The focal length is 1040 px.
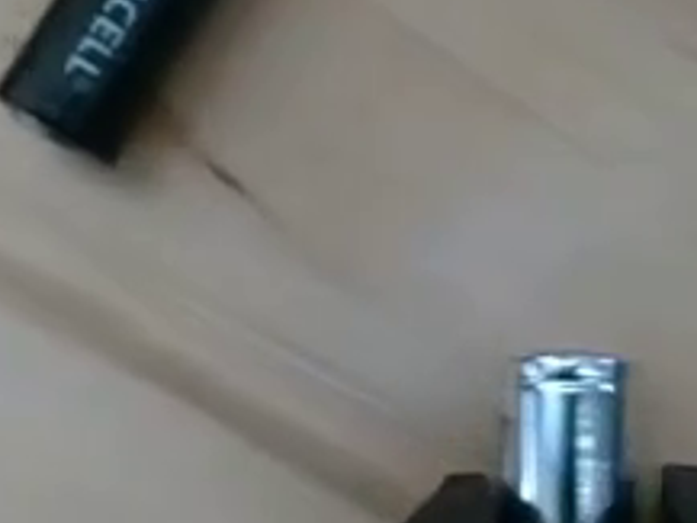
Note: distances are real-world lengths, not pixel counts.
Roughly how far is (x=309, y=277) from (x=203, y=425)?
19mm

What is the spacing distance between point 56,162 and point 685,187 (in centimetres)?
6.9

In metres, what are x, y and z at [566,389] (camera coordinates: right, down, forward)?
(0.020, 0.012, 0.095)

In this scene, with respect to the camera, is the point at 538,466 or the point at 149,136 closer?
the point at 538,466

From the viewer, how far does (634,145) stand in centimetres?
11.1

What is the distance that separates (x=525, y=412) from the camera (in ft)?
0.316

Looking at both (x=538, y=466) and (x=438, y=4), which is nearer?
(x=538, y=466)

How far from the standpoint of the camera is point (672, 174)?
0.361 ft

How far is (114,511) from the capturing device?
0.113m

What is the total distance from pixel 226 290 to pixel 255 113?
0.020 metres

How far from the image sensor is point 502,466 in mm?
98

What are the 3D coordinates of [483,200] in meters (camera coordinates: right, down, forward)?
(0.015, -0.007, 0.113)

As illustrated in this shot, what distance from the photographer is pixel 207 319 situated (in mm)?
115

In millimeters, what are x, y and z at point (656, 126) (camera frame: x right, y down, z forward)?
(34, -15, 111)

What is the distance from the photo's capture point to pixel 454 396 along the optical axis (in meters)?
0.109

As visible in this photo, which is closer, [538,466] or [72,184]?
[538,466]

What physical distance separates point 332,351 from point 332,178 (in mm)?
19

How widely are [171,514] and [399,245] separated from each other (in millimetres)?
38

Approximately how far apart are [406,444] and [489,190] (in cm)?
2.9

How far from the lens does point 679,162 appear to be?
0.110m

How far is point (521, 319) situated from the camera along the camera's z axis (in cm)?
11.0
